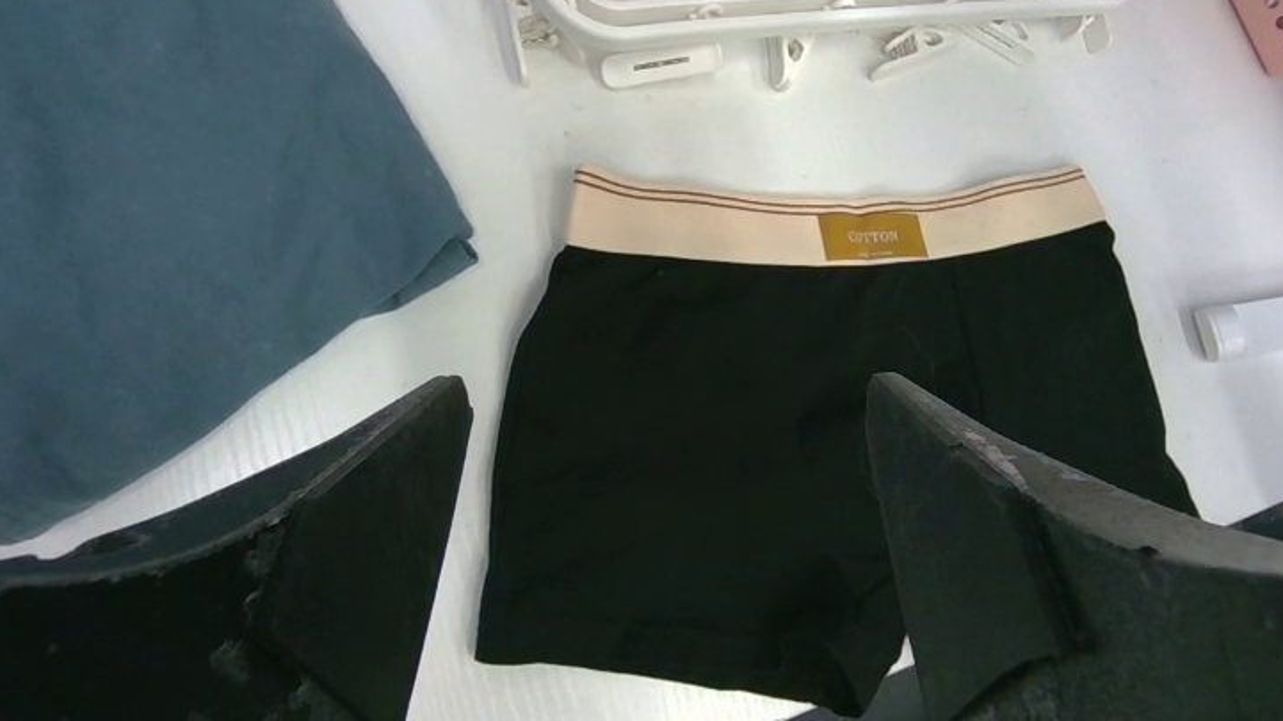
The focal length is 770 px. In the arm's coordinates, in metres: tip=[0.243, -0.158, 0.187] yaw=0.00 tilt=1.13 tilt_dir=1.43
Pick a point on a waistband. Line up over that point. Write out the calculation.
Waistband: pixel (634, 218)
Going straight down, the gripper lands at: (546, 435)
Gap right in the picture ~ 0.034 m
Gap up in the picture ~ 0.094 m
Picture right, in the arm's axes = (cos(yaw), sin(yaw)) = (cos(0.00), sin(0.00)) = (1.000, 0.000)
Picture up, in the arm's axes = (-sin(yaw), cos(yaw)) = (0.000, 1.000)
Move = gap right * picture right + gap up * picture up = 0.034 * (1.000, 0.000) + 0.094 * (0.000, 1.000) = (0.034, 0.094) m
Goal = tip + move = (0.243, -0.158) + (0.034, 0.094) = (0.277, -0.064) m
Distance to move = sqrt(0.034**2 + 0.094**2) = 0.100 m
Already lined up (within 0.02 m)? 0.100 >= 0.02, so no
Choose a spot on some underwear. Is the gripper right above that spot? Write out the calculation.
Underwear: pixel (693, 552)
Going straight down, the gripper lands at: (546, 435)
Gap right in the picture ~ 0.062 m
Gap up in the picture ~ -0.047 m
Picture right, in the arm's axes = (cos(yaw), sin(yaw)) = (cos(0.00), sin(0.00)) = (1.000, 0.000)
Picture up, in the arm's axes = (-sin(yaw), cos(yaw)) = (0.000, 1.000)
Move = gap right * picture right + gap up * picture up = 0.062 * (1.000, 0.000) + (-0.047) * (0.000, 1.000) = (0.062, -0.047) m
Goal = tip + move = (0.243, -0.158) + (0.062, -0.047) = (0.305, -0.205) m
Distance to move = sqrt(0.062**2 + (-0.047)**2) = 0.078 m
Lined up (within 0.02 m)? 0.078 >= 0.02, so no
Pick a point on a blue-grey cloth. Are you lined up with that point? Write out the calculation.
Blue-grey cloth: pixel (184, 200)
Going straight down, the gripper lands at: (546, 435)
Gap right in the picture ~ -0.132 m
Gap up in the picture ~ 0.077 m
Picture right, in the arm's axes = (cos(yaw), sin(yaw)) = (cos(0.00), sin(0.00)) = (1.000, 0.000)
Picture up, in the arm's axes = (-sin(yaw), cos(yaw)) = (0.000, 1.000)
Move = gap right * picture right + gap up * picture up = -0.132 * (1.000, 0.000) + 0.077 * (0.000, 1.000) = (-0.132, 0.077) m
Goal = tip + move = (0.243, -0.158) + (-0.132, 0.077) = (0.111, -0.081) m
Distance to move = sqrt((-0.132)**2 + 0.077**2) = 0.153 m
Lined up (within 0.02 m)? 0.153 >= 0.02, so no
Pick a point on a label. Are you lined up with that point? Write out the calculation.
Label: pixel (860, 235)
Going straight down, the gripper lands at: (546, 435)
Gap right in the picture ~ 0.146 m
Gap up in the picture ~ 0.096 m
Picture right, in the arm's axes = (cos(yaw), sin(yaw)) = (cos(0.00), sin(0.00)) = (1.000, 0.000)
Picture up, in the arm's axes = (-sin(yaw), cos(yaw)) = (0.000, 1.000)
Move = gap right * picture right + gap up * picture up = 0.146 * (1.000, 0.000) + 0.096 * (0.000, 1.000) = (0.146, 0.096) m
Goal = tip + move = (0.243, -0.158) + (0.146, 0.096) = (0.389, -0.062) m
Distance to move = sqrt(0.146**2 + 0.096**2) = 0.175 m
Lined up (within 0.02 m)? 0.175 >= 0.02, so no
